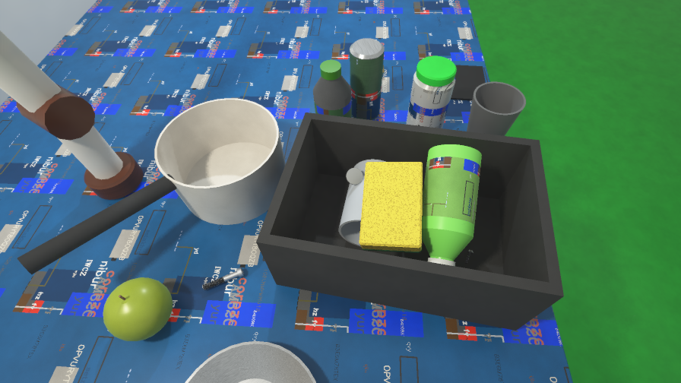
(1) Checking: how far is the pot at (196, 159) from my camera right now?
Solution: 0.589 m
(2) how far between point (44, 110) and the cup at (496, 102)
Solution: 0.615 m
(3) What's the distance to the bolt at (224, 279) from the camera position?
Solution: 0.465 m
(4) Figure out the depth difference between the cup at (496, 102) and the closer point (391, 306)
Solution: 0.119 m
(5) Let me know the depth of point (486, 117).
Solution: 0.519 m
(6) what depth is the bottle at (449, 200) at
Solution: 0.388 m
